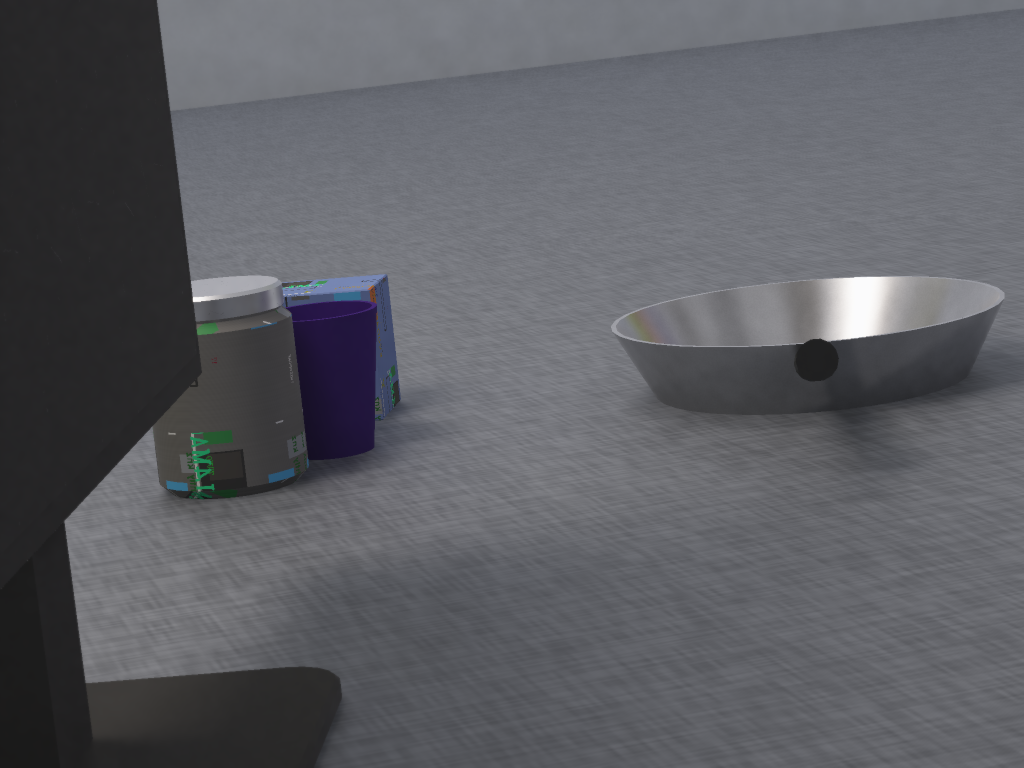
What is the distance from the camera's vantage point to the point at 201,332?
5.063 feet

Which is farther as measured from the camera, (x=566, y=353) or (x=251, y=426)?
(x=566, y=353)

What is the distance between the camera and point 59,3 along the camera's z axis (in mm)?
1106

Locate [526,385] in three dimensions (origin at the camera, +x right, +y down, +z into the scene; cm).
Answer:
(0.9, 0.1, 181.6)

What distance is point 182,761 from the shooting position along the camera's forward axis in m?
1.057

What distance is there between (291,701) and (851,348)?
0.583 m

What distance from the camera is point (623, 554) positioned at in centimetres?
134.7

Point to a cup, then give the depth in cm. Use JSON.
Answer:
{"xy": [337, 375], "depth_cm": 163.0}

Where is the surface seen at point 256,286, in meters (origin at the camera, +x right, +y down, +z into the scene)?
(-0.142, -0.054, 1.564)

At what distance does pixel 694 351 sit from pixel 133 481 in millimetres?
334

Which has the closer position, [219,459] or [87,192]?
[87,192]

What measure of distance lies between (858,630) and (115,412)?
1.052 ft

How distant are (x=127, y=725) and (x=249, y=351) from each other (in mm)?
464

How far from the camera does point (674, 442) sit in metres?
1.592

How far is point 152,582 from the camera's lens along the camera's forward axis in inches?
54.57

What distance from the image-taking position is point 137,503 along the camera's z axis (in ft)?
5.166

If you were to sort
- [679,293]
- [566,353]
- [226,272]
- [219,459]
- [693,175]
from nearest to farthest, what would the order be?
[219,459] → [566,353] → [679,293] → [226,272] → [693,175]

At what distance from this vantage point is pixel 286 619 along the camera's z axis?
4.229ft
